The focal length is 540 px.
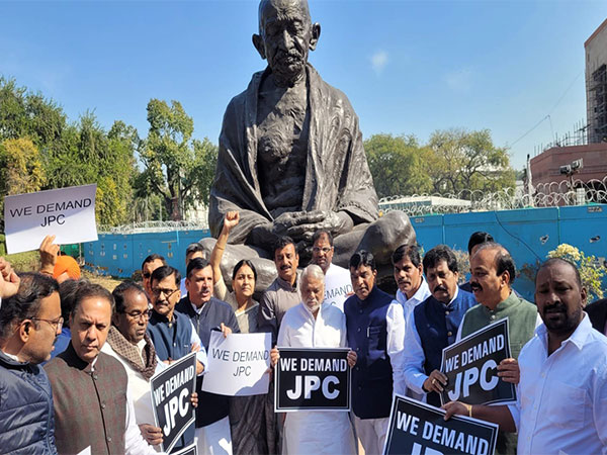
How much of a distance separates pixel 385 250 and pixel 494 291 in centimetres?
251

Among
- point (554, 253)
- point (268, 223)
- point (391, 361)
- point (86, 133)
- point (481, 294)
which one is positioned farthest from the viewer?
point (86, 133)

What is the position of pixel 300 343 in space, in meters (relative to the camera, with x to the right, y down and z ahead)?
(-0.02, 0.75, 3.49)

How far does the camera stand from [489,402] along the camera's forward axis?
2488 millimetres

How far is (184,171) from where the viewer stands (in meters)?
39.4

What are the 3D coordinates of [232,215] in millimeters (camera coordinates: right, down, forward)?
(-607, -99, 4594)

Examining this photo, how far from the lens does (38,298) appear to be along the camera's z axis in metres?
2.14

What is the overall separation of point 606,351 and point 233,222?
318 centimetres

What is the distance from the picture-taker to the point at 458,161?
160 feet

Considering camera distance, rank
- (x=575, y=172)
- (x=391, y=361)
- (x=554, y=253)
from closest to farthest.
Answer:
(x=391, y=361) < (x=554, y=253) < (x=575, y=172)

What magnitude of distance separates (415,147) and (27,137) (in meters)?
33.6

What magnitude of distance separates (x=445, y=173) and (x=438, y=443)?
4895cm

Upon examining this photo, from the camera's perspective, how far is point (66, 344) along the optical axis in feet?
9.50

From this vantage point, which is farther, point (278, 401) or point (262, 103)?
point (262, 103)

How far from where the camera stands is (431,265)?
10.1 ft

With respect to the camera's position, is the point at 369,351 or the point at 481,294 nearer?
the point at 481,294

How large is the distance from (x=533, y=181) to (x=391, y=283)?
92.4ft

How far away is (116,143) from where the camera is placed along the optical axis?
3206 centimetres

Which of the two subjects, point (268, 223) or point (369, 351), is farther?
point (268, 223)

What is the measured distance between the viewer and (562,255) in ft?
32.2

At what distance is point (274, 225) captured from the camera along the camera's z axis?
18.0 feet

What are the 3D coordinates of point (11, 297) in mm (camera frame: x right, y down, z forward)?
(-1151, 277, 2129)

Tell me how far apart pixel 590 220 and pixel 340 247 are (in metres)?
7.33
